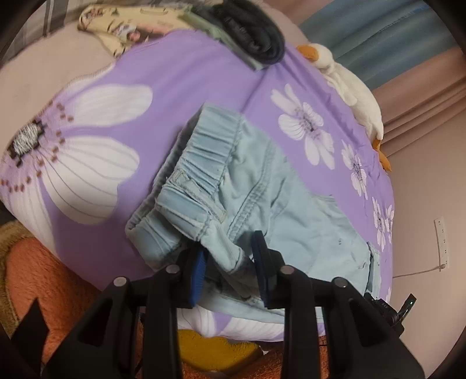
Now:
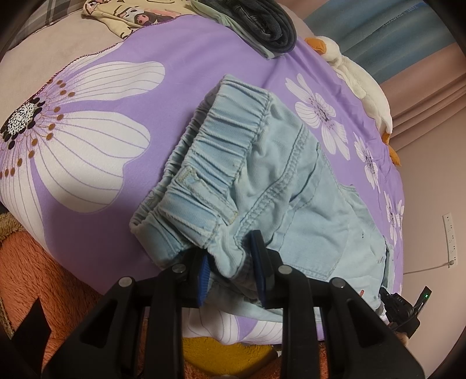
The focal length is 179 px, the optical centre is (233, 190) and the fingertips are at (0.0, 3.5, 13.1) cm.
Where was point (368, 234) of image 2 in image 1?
[349, 241]
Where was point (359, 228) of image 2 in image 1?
[336, 235]
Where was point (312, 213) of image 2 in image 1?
[289, 220]
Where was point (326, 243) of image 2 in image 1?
[301, 248]
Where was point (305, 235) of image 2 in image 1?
[284, 241]
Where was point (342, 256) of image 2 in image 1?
[317, 261]
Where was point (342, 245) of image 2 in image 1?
[315, 250]
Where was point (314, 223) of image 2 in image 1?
[291, 229]
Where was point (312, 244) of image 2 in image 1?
[290, 249]
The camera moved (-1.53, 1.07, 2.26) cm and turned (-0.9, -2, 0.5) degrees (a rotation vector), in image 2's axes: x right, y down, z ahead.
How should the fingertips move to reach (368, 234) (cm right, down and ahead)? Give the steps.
Match in image 1: (349, 241)
Lens distortion: too large to triangulate
Depth by eye: about 23.8 cm
Right of the camera: about 23.5 cm
Down from the camera: about 7.7 cm
From the fingertips = (right, down, depth) - fingertips = (23.5, 7.7, 23.8) - (0.0, 3.5, 13.1) = (23.5, 4.2, 10.7) cm
Would closing now pinch that exact spot? no
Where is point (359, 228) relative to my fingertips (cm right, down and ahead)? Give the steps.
Match in image 1: (336, 235)
Lens distortion: too large to triangulate
Depth by eye: about 21.5 cm
Right of the camera: about 18.9 cm
Down from the camera: about 5.7 cm
From the fingertips = (right, down, depth) - fingertips = (18.9, 5.7, 21.5) - (0.0, 3.5, 13.1) = (18.9, 2.2, 8.4) cm
Would closing now pinch that exact spot? no
